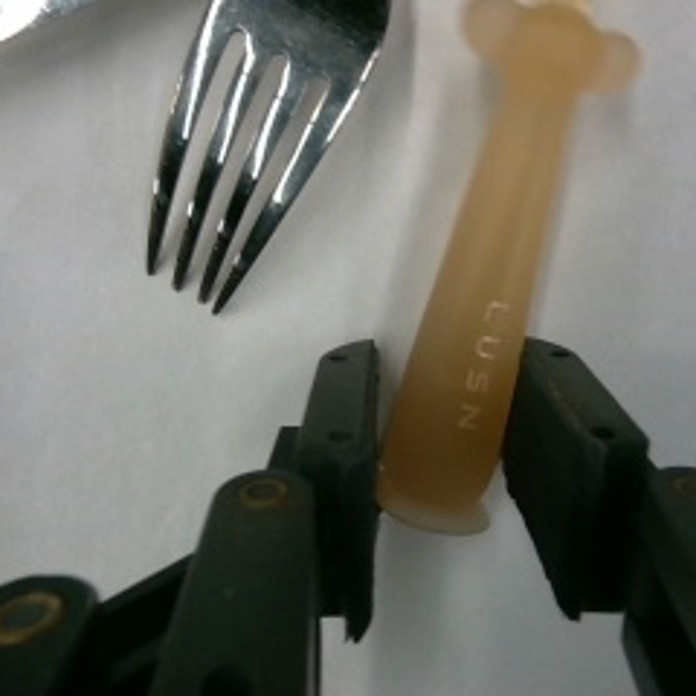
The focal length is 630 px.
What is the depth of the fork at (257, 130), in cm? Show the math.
Real size ~ 2.3 cm
Opposite edges: (177, 83), (314, 164)
Size in the image = sqrt((314 - 177)**2 + (164 - 83)**2) = 159 px
Depth = focal length * real size / size in the image = 630 * 2.3 / 159 = 9.1 cm
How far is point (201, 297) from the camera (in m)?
0.11
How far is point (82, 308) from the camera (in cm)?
11.0
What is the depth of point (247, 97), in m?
0.09
